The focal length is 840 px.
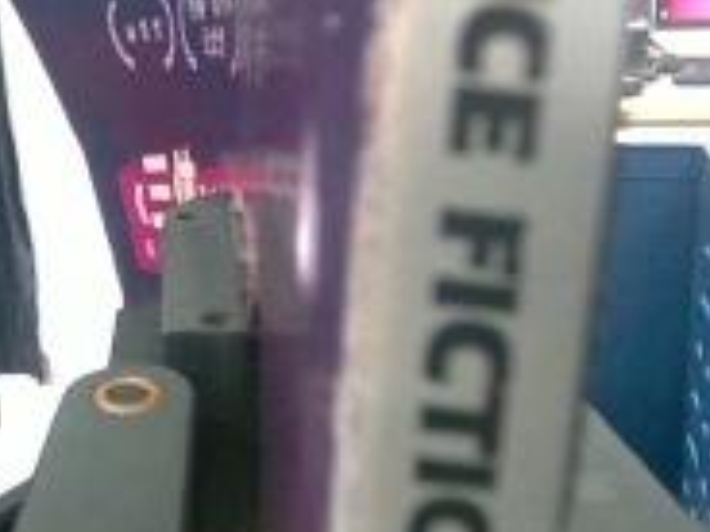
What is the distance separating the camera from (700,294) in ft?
1.059

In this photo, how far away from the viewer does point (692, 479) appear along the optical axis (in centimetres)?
33.2

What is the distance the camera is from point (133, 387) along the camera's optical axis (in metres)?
0.075

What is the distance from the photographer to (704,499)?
31.0 cm

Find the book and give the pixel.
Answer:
(464, 194)

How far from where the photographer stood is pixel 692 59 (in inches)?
64.10

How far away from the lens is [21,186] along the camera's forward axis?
5.909 ft

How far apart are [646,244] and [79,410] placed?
0.296 metres

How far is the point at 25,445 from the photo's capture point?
174.1cm

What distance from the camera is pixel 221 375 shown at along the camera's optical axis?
0.267 ft

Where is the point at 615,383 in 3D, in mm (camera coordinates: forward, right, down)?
(357, 99, 45)

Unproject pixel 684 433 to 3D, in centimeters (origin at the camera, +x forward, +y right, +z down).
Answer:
(35.0, 12.2, 6.3)

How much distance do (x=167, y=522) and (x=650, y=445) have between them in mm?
331
